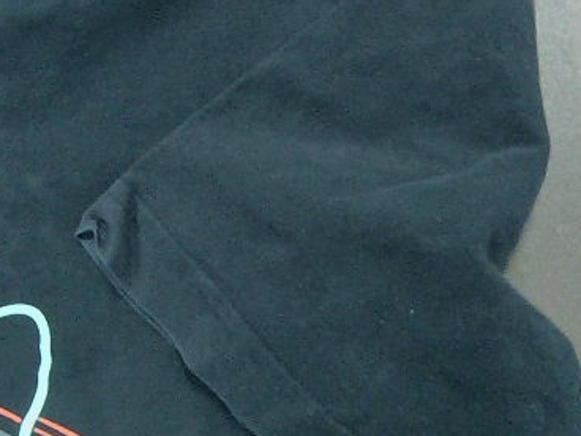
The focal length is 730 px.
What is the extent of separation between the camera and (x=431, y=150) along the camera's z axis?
0.731 feet

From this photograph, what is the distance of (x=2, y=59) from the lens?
260 millimetres

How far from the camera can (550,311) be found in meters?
0.222

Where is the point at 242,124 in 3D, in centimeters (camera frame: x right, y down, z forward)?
(-1.6, -3.0, 23.9)

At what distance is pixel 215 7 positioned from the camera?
0.823 feet

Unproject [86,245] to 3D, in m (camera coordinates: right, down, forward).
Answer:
(-0.070, 0.009, 0.248)

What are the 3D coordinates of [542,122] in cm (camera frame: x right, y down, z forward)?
(7.4, -2.8, 22.3)

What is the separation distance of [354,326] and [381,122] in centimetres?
6.5

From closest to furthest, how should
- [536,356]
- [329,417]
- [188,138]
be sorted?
[536,356]
[329,417]
[188,138]

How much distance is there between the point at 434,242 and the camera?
7.79 inches

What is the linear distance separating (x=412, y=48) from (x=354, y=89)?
0.85 inches

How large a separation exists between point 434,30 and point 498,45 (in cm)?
1.9

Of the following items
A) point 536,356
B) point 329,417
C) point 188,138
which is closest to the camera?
point 536,356

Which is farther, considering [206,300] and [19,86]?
[19,86]

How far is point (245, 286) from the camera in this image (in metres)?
0.225

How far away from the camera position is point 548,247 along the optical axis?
22.4cm

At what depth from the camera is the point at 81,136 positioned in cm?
25.3

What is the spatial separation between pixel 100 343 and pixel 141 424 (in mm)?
30

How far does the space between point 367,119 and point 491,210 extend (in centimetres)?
5.0

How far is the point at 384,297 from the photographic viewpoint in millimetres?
204

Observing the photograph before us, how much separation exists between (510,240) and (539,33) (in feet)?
0.226

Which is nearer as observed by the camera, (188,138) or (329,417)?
(329,417)
